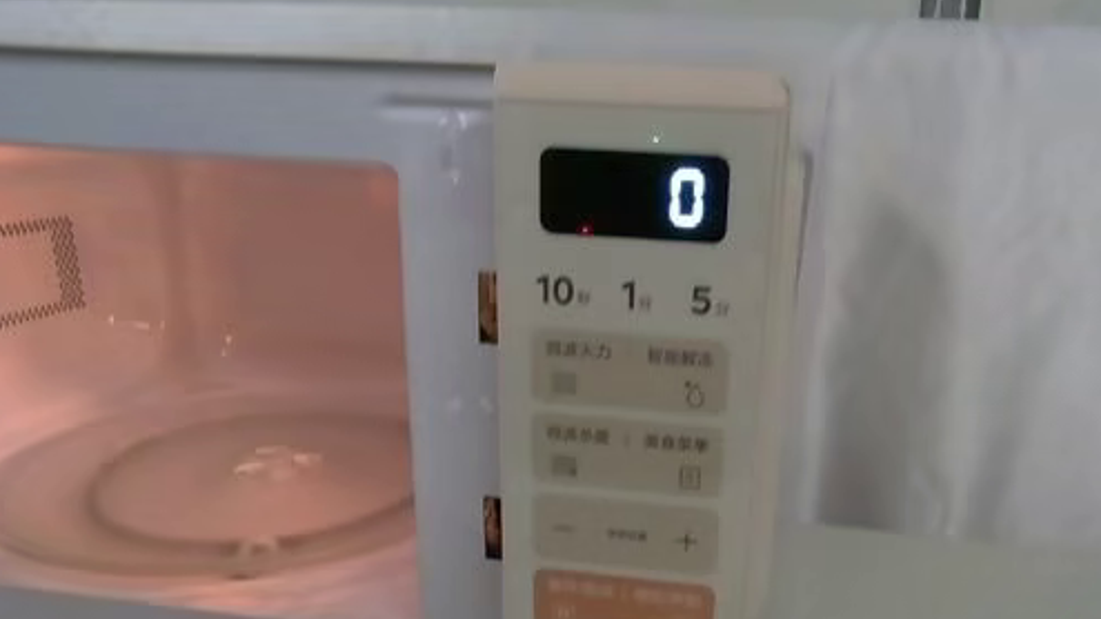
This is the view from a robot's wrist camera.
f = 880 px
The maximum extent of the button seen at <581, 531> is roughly 6 cm.
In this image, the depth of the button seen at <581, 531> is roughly 27 cm.
